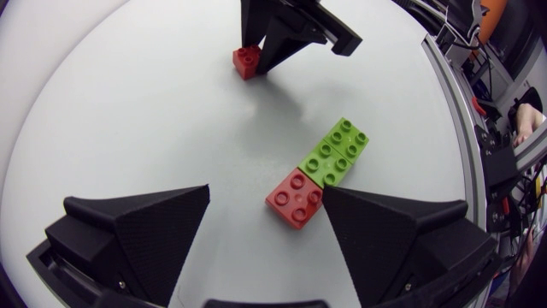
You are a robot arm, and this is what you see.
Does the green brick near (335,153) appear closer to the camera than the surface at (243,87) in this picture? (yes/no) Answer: yes
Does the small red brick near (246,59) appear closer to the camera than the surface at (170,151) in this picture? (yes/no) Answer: no
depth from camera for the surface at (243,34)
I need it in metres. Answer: 0.187 metres.
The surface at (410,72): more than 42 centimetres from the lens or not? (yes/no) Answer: no
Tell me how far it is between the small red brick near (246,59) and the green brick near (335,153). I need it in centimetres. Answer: That's roughly 13.3 centimetres.
